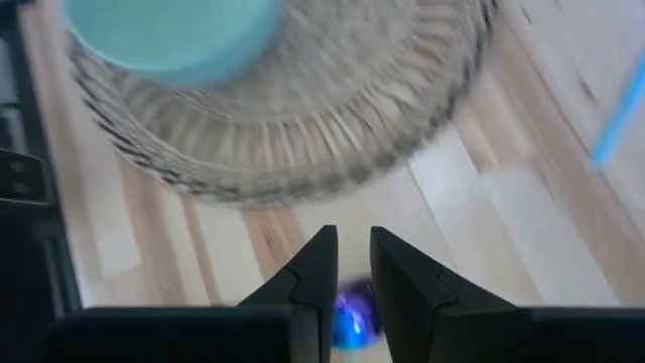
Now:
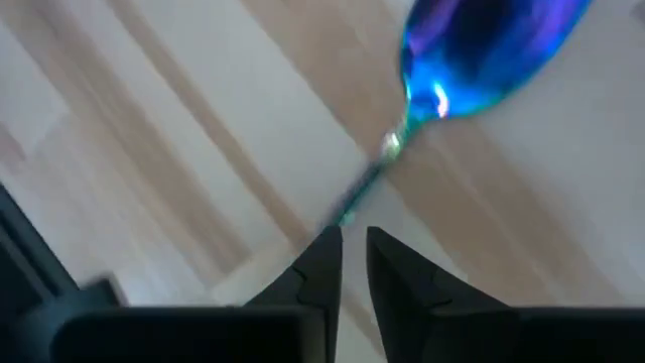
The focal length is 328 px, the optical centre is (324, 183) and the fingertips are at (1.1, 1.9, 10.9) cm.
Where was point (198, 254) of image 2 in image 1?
out of view
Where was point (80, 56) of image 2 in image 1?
[158, 236]
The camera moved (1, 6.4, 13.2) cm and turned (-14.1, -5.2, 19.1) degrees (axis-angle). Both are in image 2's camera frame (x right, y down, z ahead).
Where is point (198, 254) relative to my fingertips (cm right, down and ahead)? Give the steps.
Same point in image 1: out of view, so can't triangulate
Depth by eye ≈ 12.9 cm
Right of the camera = (x - centre x) · depth / focal length = (198 - 324) · 12.9 / 328 = -5.0 cm
Down from the camera = (y - centre y) · depth / focal length = (254 - 183) · 12.9 / 328 = 2.8 cm
From the fingertips = (right, down, depth) - fingertips = (-5.0, 2.8, 12.9) - (1.1, 1.9, 10.9) = (-6.1, 0.9, 2.0) cm
Would closing now pinch that exact spot? no
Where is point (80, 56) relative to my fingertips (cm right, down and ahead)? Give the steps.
Same point in image 1: (158, 236)
Lens distortion: small
Without the rotation = (158, 236) rotated by (14.1, 5.2, -19.1) degrees = (209, 199)
Shift in y = 199 - 56 = 143 px
Pixels from centre = 199 - 183 = 16 px
Depth = (focal length · move down - pixels from centre · move ahead) / shift = (328 · 6.4 - 16 · 13.2) / 143 = (2099.2 - 211.2) / 143 = 1888 / 143 = 13.2 cm
Right of the camera ≈ -10.0 cm
Down from the camera ≈ -5.2 cm
From the fingertips = (right, down, depth) - fingertips = (-10.0, -5.2, 13.2) - (1.1, 1.9, 10.9) = (-11.1, -7.1, 2.3) cm
Would closing now pinch that exact spot? no
